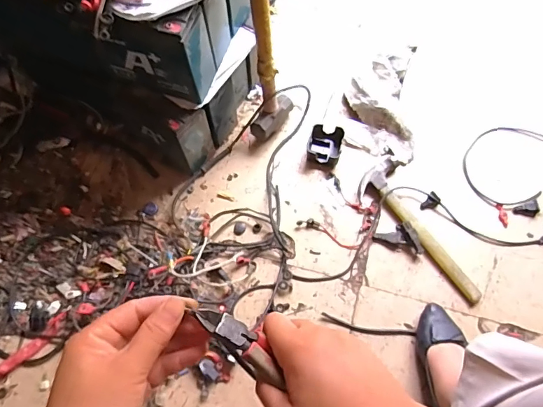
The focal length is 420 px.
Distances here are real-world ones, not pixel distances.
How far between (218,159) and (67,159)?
1.082 feet

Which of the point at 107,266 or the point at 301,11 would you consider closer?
the point at 107,266

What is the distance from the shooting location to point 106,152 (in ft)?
3.028

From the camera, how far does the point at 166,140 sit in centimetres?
81.9

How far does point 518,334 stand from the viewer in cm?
77.1

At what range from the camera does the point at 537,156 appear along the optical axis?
2.959 ft

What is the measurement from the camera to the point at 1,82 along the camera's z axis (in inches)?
36.16

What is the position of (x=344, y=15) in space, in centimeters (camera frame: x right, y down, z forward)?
(19.2, -49.6, 109.5)

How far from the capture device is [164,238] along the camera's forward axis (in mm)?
838

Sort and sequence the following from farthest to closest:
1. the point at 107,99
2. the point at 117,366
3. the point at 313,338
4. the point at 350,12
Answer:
the point at 350,12 → the point at 107,99 → the point at 313,338 → the point at 117,366

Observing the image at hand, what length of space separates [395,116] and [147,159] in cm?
54.8

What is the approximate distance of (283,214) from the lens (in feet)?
2.814

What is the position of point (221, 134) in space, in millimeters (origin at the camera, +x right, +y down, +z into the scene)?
(-110, -151, 912)

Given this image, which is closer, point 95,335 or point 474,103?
point 95,335

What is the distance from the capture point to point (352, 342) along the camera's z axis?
0.311 metres

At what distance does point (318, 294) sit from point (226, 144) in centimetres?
38.2

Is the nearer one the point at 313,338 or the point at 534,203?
the point at 313,338

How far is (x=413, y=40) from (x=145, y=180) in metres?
0.737

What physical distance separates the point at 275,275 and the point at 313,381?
524 millimetres

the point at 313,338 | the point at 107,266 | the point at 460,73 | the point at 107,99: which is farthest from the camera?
the point at 460,73

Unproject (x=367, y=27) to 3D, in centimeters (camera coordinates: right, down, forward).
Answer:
(24.7, -45.1, 106.8)

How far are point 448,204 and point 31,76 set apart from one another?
0.926 meters

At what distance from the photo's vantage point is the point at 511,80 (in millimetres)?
1007
